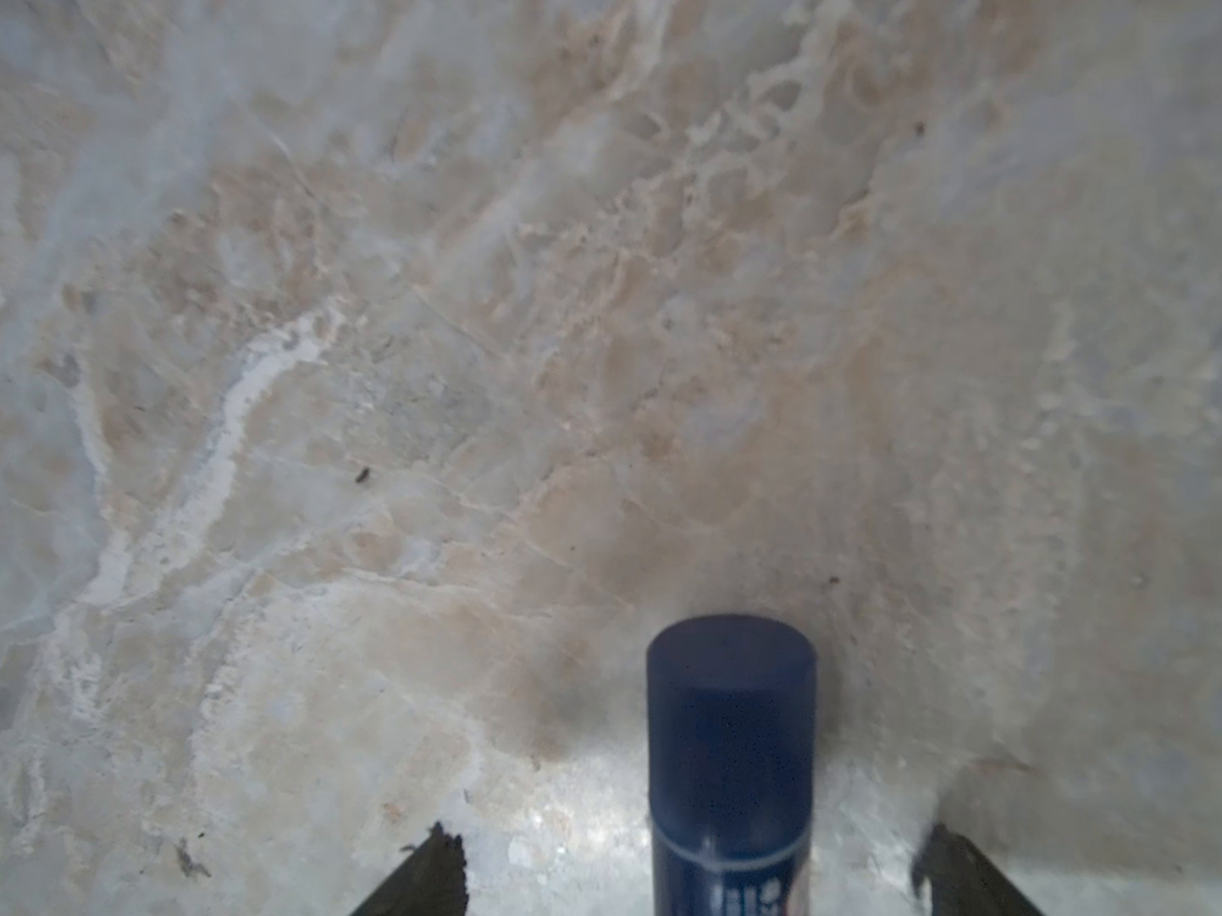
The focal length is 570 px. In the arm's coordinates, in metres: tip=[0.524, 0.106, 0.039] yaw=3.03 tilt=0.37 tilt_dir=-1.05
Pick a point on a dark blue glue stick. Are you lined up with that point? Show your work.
Dark blue glue stick: at (731, 664)
Where the gripper would land: (686, 871)
Offset right in the image ≈ 0.008 m
Offset up in the image ≈ 0.035 m
Image right, in the arm's axes = (cos(yaw), sin(yaw)) = (cos(3.03), sin(3.03)) = (-0.994, 0.111)
Image up, in the arm's axes = (-sin(yaw), cos(yaw)) = (-0.111, -0.994)
Move = offset right × image right + offset up × image up = 0.008 × (-0.994, 0.111) + 0.035 × (-0.111, -0.994) = (-0.012, -0.034) m
Target = tip + move = (0.524, 0.106) + (-0.012, -0.034) = (0.512, 0.072) m
Distance to move = √((-0.012)² + (-0.034)²) = 0.036 m
Lined up (within 0.02 m)? 0.036 ≥ 0.02, so no
